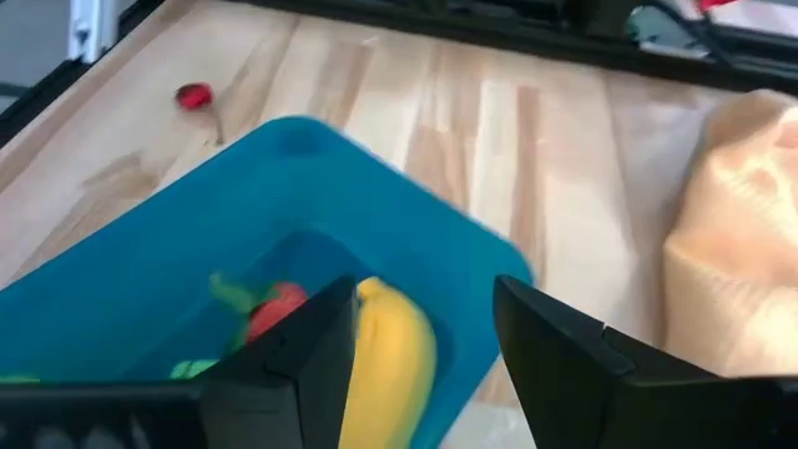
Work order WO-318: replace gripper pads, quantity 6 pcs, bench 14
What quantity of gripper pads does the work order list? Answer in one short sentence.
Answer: The work order lists 6 pcs of gripper pads.
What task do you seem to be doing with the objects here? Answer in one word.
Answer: Picking
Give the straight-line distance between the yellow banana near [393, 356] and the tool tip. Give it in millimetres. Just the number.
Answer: 55
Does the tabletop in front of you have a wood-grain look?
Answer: Yes, the tabletop has a light wood-grain look.
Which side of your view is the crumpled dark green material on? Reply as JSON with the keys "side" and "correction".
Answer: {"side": "right", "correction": "The crumpled material is peach-coloured, not dark green."}
